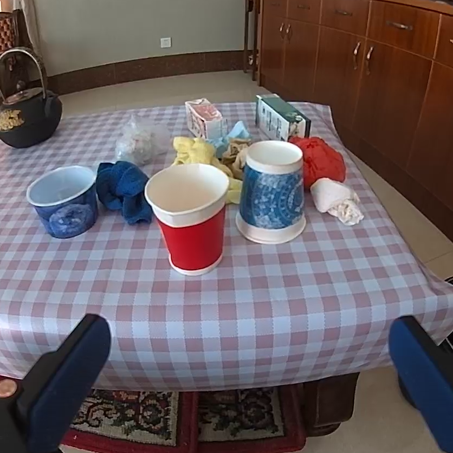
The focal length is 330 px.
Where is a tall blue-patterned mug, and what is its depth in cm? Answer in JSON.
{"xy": [272, 194], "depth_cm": 29.8}
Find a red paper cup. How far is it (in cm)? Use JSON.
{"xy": [185, 196], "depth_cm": 25.6}
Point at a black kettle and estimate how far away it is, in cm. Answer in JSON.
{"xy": [28, 116], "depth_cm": 47.9}
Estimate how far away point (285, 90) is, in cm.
196.6
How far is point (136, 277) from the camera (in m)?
0.29
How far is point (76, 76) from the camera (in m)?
2.27
